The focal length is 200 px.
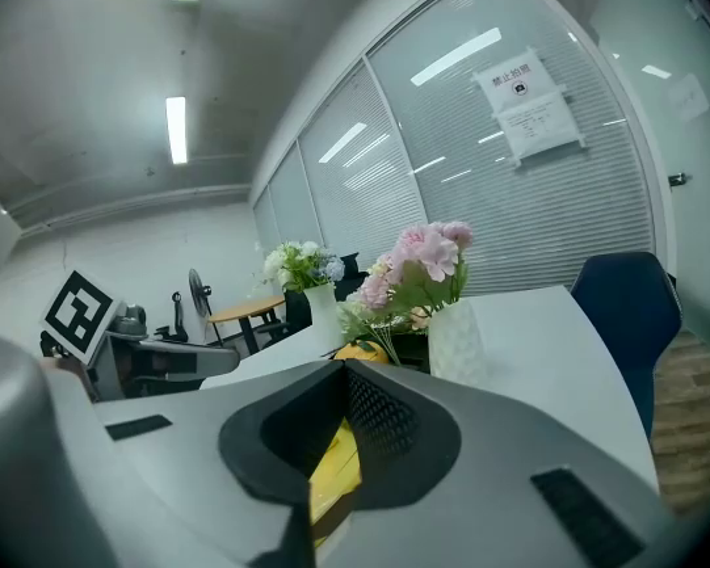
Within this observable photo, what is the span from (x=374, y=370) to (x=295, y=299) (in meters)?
1.914

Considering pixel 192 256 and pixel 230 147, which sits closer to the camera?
pixel 230 147

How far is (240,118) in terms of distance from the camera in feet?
7.068

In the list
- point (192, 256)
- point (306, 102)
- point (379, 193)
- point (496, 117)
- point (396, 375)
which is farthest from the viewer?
point (192, 256)

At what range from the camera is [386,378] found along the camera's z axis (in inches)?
3.47

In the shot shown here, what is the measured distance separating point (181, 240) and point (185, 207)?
658mm

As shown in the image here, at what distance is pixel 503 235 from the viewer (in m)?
0.798

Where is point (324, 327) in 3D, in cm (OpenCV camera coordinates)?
(-7.1, 10.4, 46.5)

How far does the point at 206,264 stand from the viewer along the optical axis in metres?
3.087

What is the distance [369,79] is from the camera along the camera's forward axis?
0.941 m

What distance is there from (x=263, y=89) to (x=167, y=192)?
2339 mm

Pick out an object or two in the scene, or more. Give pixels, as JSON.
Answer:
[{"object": "container", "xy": [334, 471]}]

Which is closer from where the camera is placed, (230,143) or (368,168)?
(368,168)

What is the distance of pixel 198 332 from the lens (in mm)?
2931

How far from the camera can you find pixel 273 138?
207.1 centimetres

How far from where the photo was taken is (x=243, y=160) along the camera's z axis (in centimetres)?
300.1

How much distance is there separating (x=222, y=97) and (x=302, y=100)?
4.789ft

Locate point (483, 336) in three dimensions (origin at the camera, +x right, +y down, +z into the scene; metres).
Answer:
(0.327, 0.139, 0.458)
